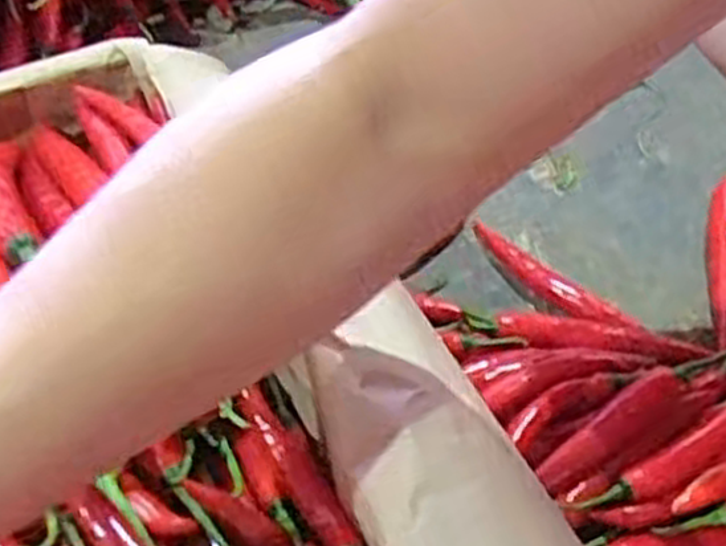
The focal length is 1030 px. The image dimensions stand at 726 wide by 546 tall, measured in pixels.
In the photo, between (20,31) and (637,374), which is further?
(20,31)

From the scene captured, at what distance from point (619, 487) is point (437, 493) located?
0.219 metres

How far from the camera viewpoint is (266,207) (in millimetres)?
288

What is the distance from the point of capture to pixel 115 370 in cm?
27.7

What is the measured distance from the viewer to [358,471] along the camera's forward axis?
0.391 meters

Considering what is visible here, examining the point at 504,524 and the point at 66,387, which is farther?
the point at 504,524

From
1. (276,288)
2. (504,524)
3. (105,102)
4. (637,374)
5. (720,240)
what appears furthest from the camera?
(720,240)

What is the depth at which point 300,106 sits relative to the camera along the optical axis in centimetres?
28.9

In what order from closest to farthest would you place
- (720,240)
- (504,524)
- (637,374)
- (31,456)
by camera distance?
(31,456), (504,524), (637,374), (720,240)

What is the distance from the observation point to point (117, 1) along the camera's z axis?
0.806 meters

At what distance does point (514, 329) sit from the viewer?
652 millimetres

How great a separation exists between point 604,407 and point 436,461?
231mm

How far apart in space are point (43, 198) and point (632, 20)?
0.290 meters

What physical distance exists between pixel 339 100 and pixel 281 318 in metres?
0.065

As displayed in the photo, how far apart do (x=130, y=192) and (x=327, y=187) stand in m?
0.055

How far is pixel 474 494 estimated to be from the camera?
1.222 feet

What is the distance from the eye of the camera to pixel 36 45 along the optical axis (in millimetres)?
781

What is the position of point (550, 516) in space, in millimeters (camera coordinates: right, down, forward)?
(68, 88, 373)

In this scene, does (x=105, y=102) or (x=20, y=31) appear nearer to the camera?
(x=105, y=102)

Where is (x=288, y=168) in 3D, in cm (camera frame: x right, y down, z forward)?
(-2.1, -2.9, 28.8)

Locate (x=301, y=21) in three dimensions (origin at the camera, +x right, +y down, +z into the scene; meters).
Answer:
(-0.053, -0.217, 0.887)

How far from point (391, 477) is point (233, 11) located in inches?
22.75

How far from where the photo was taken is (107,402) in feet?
0.911
